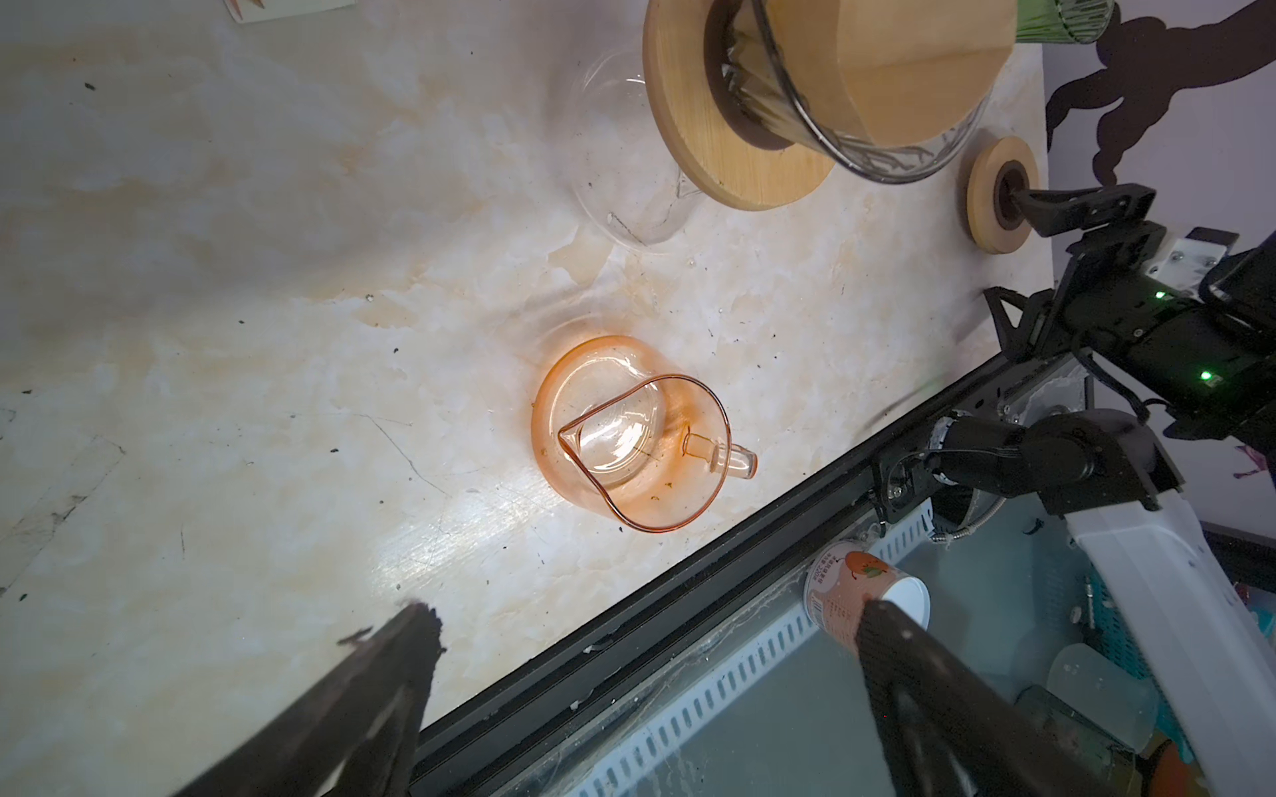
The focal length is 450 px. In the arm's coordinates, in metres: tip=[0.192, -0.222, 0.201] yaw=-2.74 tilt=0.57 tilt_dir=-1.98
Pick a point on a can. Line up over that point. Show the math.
Can: at (848, 576)
Spot straight below the gripper: (504, 443)
Offset right in the picture ≈ 0.262 m
Offset up in the picture ≈ -0.121 m
Picture right, in the arm's axes = (cos(yaw), sin(yaw)) = (cos(-2.74), sin(-2.74)) = (-0.920, -0.391)
Picture up, in the arm's axes = (-sin(yaw), cos(yaw)) = (0.391, -0.920)
Move = offset right × picture right + offset up × picture up = 0.262 × (-0.920, -0.391) + (-0.121) × (0.391, -0.920) = (-0.288, 0.009) m
Target = tip + move = (0.192, -0.222) + (-0.288, 0.009) = (-0.096, -0.213) m
Length of the move = √((-0.288)² + 0.009²) = 0.288 m
Lined up before the move (within 0.02 m)? 0.288 ≥ 0.02, so no
